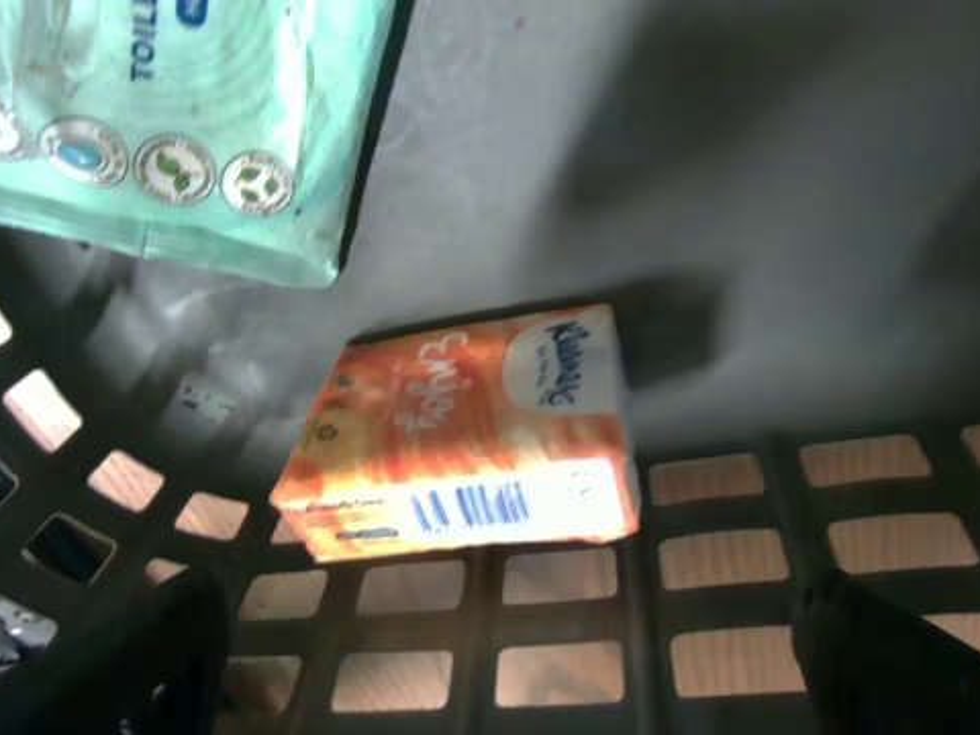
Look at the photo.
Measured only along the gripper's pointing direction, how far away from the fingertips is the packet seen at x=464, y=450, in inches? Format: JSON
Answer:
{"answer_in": 2}
